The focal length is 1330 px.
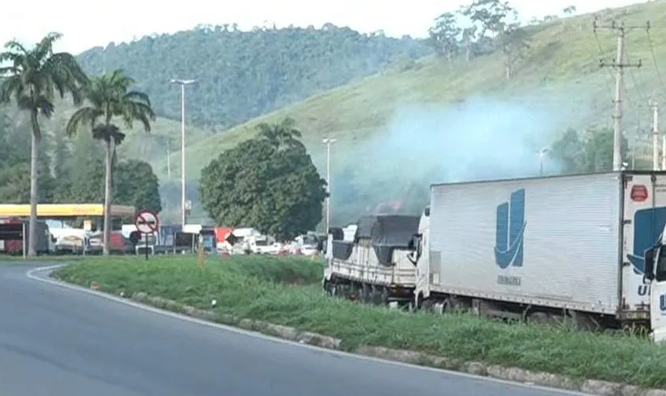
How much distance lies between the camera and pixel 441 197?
103 feet

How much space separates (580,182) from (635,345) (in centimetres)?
710

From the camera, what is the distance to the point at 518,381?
17.4 meters

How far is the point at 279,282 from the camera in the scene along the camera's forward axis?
4523 centimetres

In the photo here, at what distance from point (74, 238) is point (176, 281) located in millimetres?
48309

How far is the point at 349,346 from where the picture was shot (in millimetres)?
21203

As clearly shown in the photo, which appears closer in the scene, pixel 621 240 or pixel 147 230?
pixel 621 240

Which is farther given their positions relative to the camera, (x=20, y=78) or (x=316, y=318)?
(x=20, y=78)

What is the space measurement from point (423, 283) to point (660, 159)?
22622mm

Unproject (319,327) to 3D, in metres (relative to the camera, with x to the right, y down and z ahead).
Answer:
(-0.23, 2.21, 22.63)

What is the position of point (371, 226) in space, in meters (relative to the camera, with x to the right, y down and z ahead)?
(1.18, 0.88, 40.56)

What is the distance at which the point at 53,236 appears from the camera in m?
78.0

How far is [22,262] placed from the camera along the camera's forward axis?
171ft

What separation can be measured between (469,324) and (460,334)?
2.32ft

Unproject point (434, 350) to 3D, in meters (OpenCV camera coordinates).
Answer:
(1.49, 2.25, 19.47)

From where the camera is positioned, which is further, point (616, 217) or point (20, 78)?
point (20, 78)

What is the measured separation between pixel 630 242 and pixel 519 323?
2.40 meters

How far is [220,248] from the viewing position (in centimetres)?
7669

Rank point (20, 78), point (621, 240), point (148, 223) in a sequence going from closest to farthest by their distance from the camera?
point (621, 240)
point (148, 223)
point (20, 78)

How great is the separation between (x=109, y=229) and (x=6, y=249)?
242 inches

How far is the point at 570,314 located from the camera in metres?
24.7

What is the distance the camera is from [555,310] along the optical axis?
25327 mm

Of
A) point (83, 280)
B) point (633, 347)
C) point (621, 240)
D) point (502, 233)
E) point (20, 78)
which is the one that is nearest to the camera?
point (633, 347)
